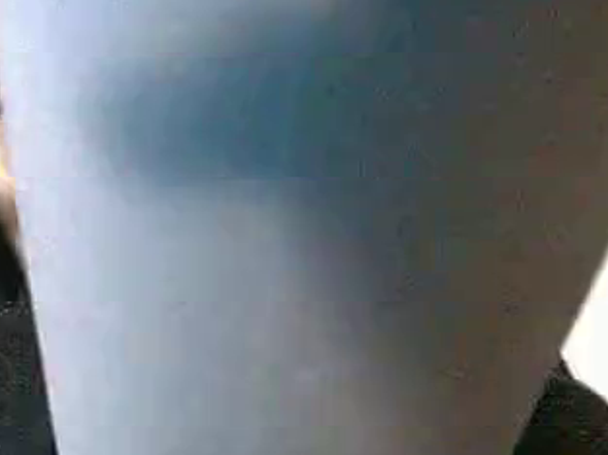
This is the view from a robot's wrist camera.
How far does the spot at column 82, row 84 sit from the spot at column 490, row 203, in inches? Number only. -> 1.0
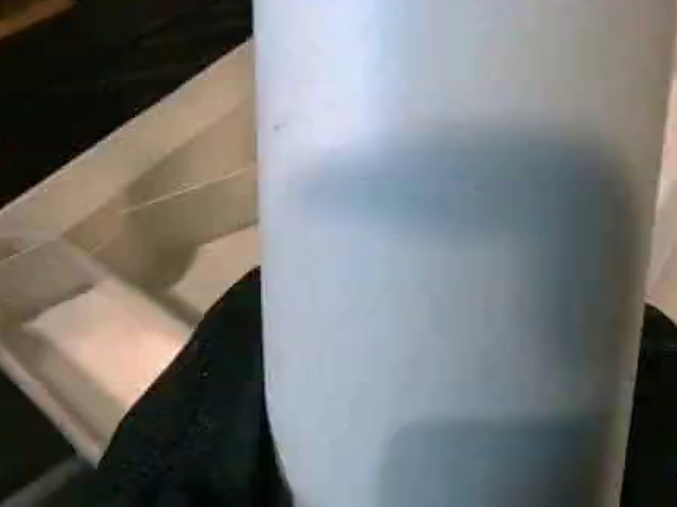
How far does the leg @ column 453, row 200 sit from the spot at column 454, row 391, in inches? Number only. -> 0.7
